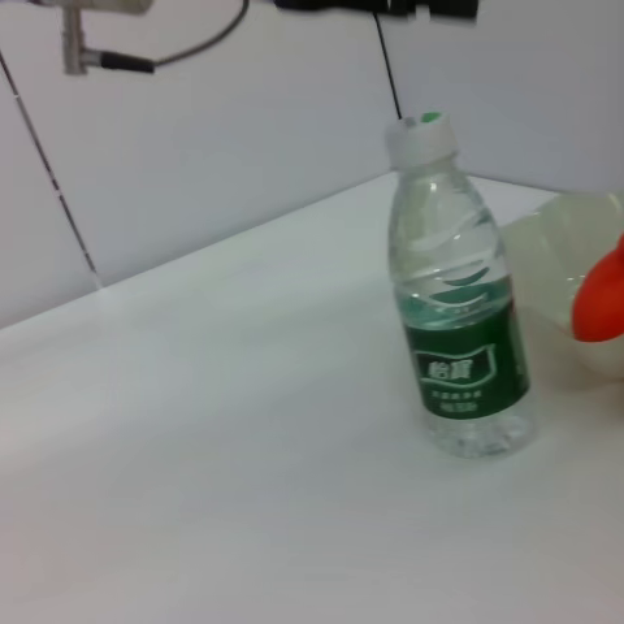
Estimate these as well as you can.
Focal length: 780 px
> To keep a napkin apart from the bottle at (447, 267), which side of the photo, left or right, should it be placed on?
Left
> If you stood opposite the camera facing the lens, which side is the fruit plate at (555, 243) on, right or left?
Left
